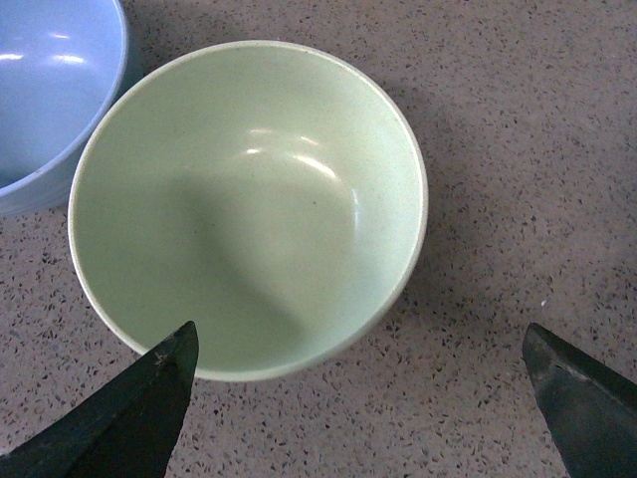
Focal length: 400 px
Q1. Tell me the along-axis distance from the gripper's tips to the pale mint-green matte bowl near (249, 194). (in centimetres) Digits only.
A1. 11.3

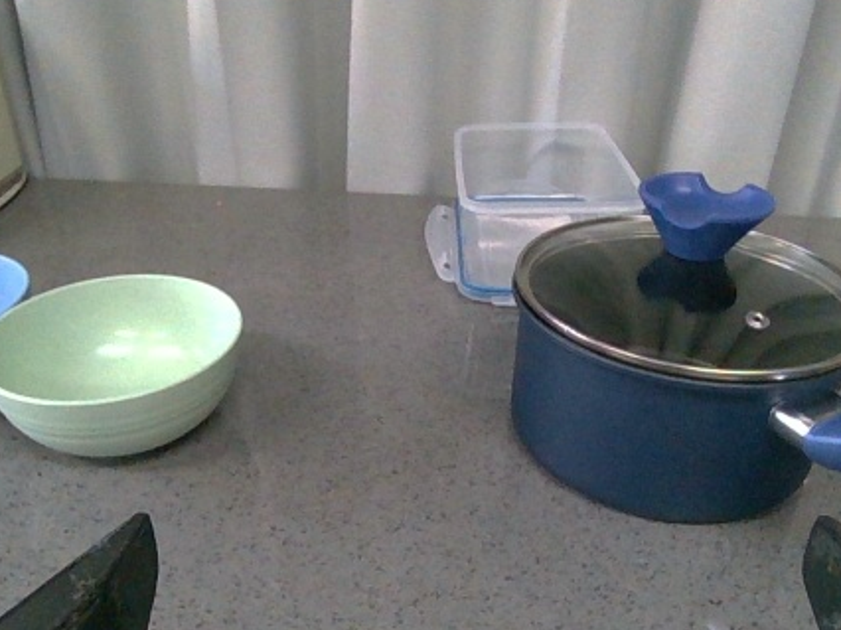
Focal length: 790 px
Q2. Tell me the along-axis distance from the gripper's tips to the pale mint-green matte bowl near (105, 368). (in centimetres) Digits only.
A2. 32.3

